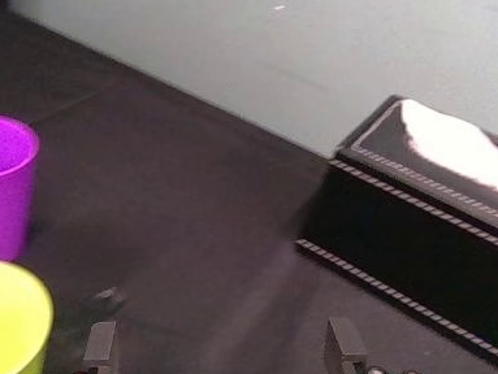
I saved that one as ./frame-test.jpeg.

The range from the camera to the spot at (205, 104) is 55 centimeters.
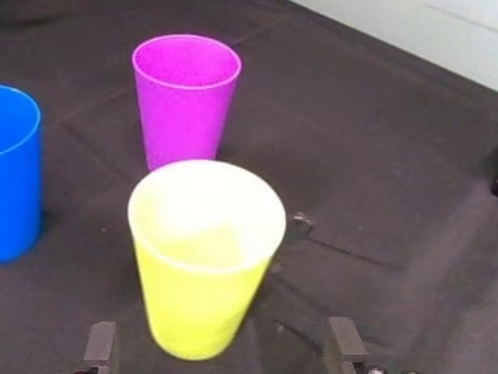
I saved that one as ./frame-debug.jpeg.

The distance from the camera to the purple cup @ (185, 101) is 28 centimeters.
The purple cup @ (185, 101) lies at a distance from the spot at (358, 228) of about 14 centimeters.
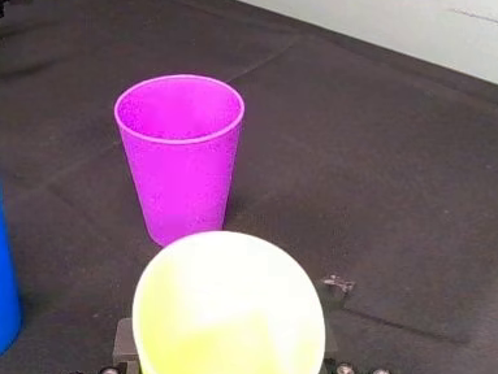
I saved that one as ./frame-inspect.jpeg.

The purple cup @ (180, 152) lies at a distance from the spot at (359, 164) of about 17 centimeters.
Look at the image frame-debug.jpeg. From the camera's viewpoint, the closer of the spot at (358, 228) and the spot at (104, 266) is the spot at (104, 266).
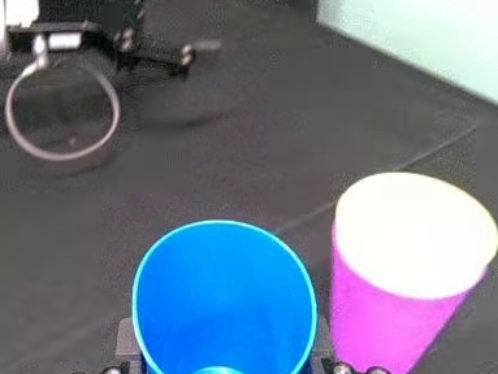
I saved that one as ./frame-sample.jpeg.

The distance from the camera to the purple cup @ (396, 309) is 22 centimeters.
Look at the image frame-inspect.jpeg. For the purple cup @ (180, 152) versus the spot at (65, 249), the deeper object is the spot at (65, 249).
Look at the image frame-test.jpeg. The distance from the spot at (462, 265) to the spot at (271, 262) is 12 centimeters.
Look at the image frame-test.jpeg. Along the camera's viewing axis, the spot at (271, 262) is 38 centimeters out.
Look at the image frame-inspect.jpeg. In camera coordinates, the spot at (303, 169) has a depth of 35 centimeters.
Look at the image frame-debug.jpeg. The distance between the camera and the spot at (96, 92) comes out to 40 centimeters.
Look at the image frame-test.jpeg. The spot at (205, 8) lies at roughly 81 centimeters from the camera.
